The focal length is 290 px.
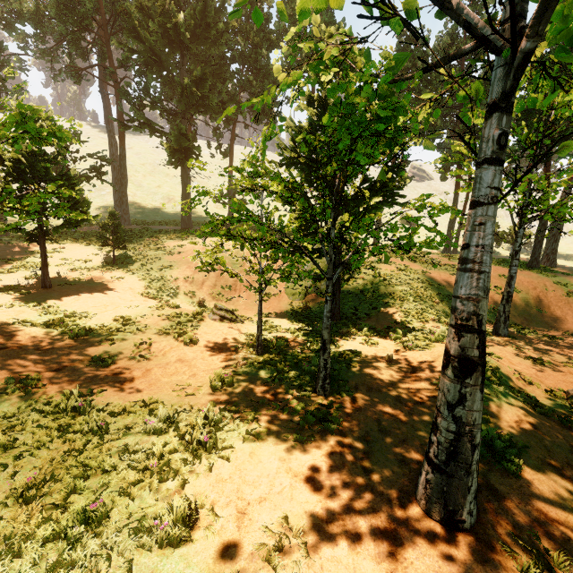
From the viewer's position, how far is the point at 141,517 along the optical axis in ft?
13.3

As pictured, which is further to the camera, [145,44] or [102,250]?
[145,44]

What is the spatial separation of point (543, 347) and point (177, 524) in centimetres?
1677

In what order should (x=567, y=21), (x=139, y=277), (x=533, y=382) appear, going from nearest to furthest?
(x=567, y=21) < (x=533, y=382) < (x=139, y=277)

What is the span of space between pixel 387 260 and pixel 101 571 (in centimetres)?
612

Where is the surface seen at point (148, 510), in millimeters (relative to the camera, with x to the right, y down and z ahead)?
(-2054, 3330, 4254)

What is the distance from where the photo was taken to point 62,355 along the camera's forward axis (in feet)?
29.8

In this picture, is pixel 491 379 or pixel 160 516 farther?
pixel 491 379

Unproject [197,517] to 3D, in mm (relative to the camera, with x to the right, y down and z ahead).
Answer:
(-1304, 3376, 4195)

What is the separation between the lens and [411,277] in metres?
19.7

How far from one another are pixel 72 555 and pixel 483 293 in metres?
6.23

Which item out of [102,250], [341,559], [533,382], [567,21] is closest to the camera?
[341,559]

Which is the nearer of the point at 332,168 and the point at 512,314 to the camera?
the point at 332,168

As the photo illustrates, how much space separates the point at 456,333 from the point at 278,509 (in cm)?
376

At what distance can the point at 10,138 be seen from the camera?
6770 millimetres

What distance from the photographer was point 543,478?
5.44 m

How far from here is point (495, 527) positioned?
4336mm

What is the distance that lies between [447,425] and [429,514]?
1.42 metres

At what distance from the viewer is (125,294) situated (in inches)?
615

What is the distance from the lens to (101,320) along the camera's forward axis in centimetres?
1195

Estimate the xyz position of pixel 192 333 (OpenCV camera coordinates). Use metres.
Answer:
(-3.88, 1.93, 11.77)

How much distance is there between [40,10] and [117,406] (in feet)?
113

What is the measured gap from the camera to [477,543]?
4066mm
